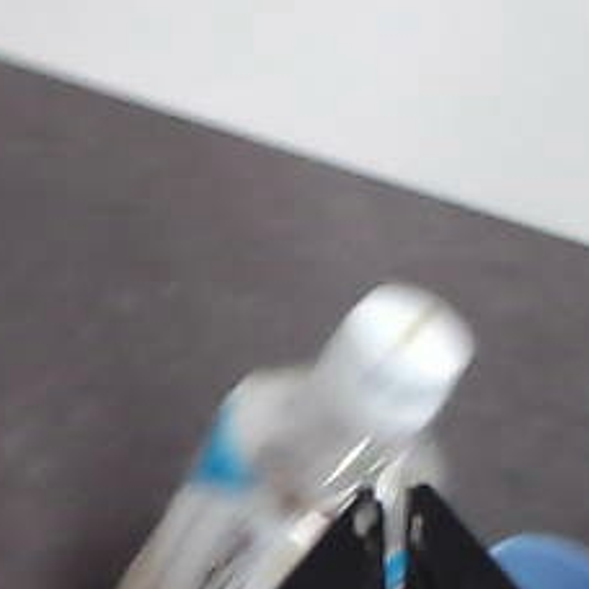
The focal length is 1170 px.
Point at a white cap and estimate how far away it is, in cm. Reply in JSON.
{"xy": [391, 362], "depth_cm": 26.7}
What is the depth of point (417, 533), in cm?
11.1
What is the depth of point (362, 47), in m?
0.790
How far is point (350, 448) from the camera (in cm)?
27.4
